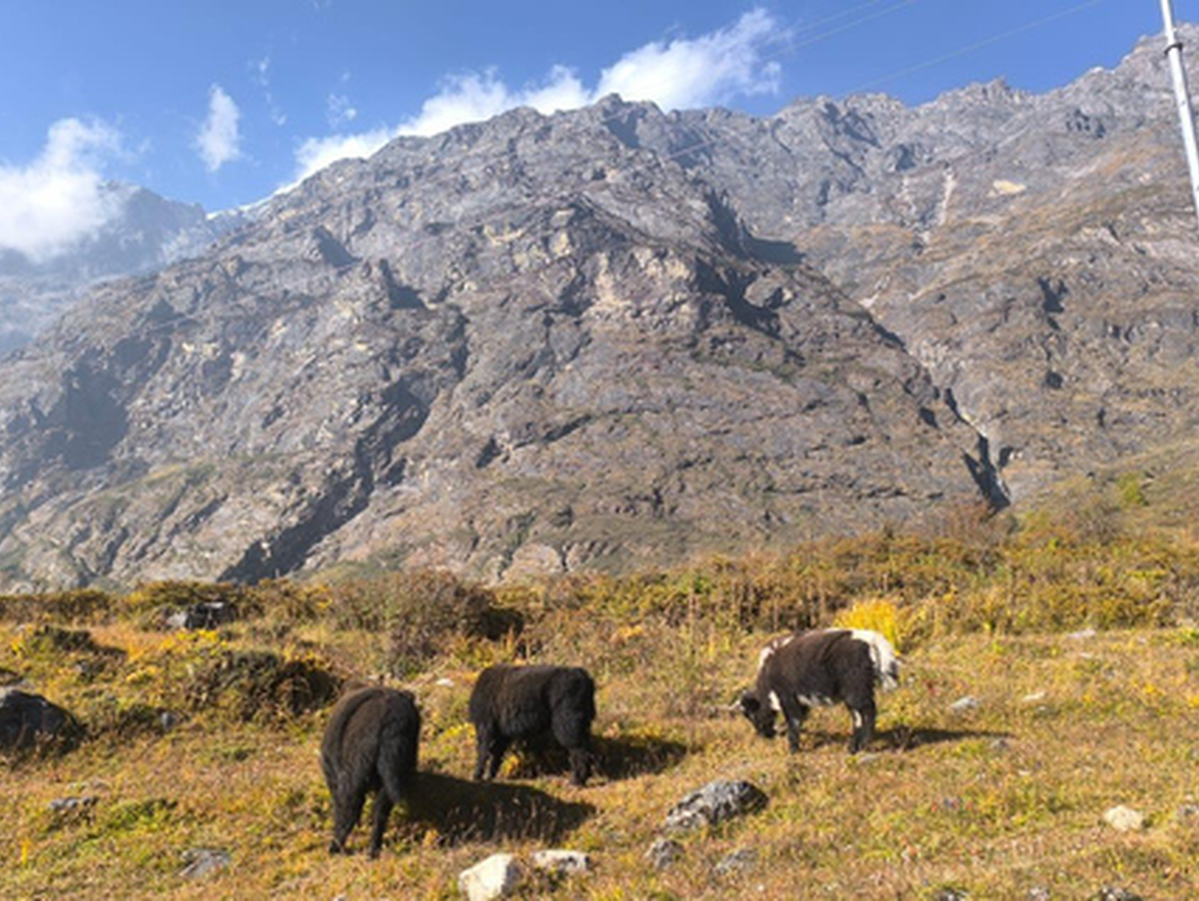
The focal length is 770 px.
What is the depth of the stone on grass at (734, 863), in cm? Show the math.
Edge pixels: (713, 867), (756, 859)
Physical size ≈ 33.6 cm
Size in the image = √((756 - 713)² + (867 - 859)²) = 44 px
Depth = focal length × physical size / size in the image = 770 × 33.6 / 44 = 588.0 cm
